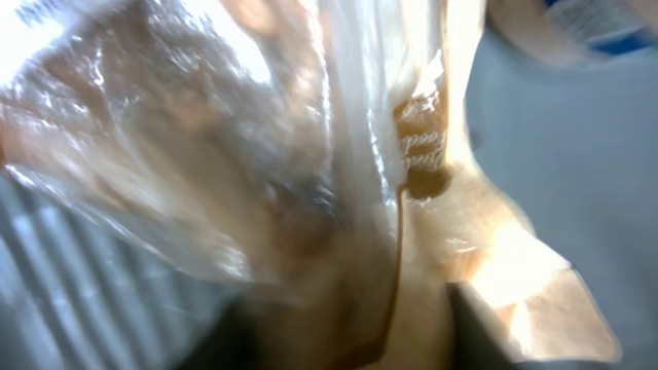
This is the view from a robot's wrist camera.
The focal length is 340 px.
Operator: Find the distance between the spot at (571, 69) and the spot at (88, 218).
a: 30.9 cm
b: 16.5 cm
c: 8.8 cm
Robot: b
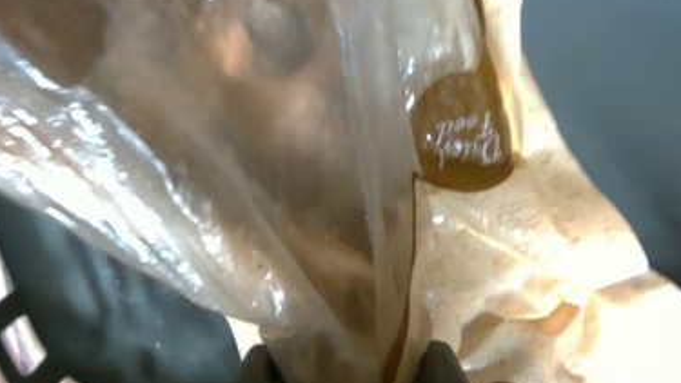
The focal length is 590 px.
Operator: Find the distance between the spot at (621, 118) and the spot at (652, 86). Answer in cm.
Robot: 1.6 cm
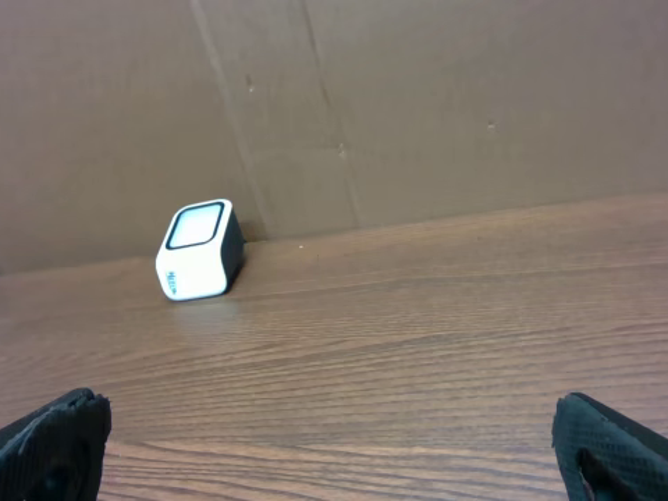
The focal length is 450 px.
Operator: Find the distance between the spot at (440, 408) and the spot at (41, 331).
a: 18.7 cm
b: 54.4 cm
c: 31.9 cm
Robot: b
